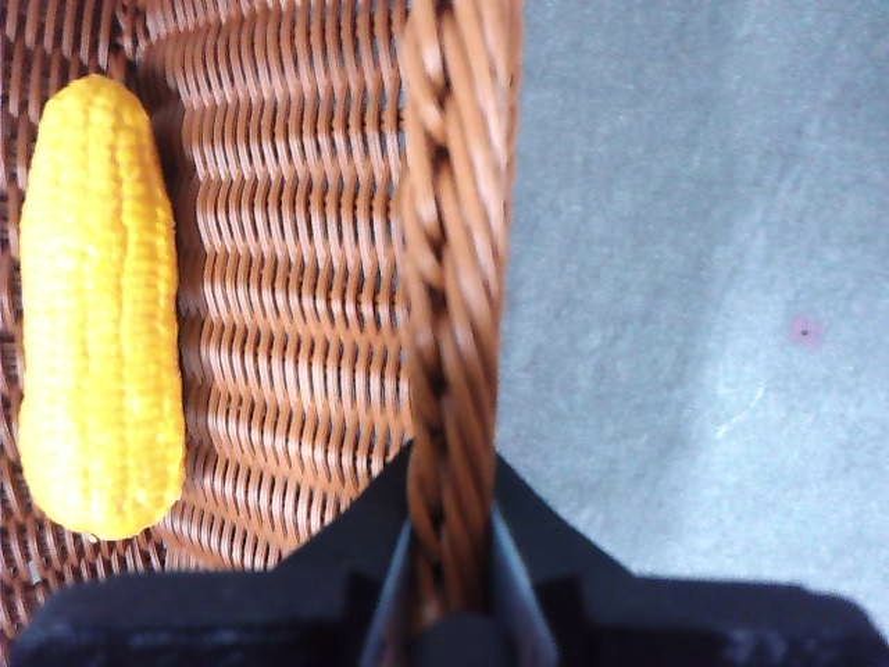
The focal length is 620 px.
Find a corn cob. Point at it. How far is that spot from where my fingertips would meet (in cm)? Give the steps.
Where the fingertips would meet: at (460, 482), depth ≈ 12.3 cm
Corn cob: at (96, 305), depth ≈ 19.1 cm
Ahead = object depth − fingertip depth = 19.1 − 12.3 = 6.8 cm
Right of the fingertips ≈ -11.0 cm
Down from the fingertips ≈ -3.8 cm
Distance = √(ahead² + right² + down²) = √(6.8² + (-11.0)² + (-3.8)²) = 13.5 cm
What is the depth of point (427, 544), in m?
0.095
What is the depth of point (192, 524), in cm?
22.0
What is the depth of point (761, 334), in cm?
22.6
